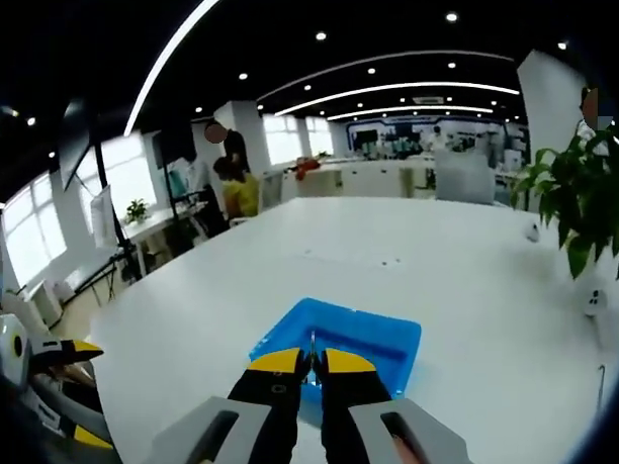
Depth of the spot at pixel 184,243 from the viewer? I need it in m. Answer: Approximately 2.228m.
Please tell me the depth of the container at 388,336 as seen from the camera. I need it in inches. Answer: Approximately 8.9in.
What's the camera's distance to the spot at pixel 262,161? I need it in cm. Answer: Estimated at 417.4cm.
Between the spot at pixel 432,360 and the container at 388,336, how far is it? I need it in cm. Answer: Around 7.0cm, point to point.
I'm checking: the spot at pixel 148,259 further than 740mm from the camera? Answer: yes
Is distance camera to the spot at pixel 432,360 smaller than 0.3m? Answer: yes
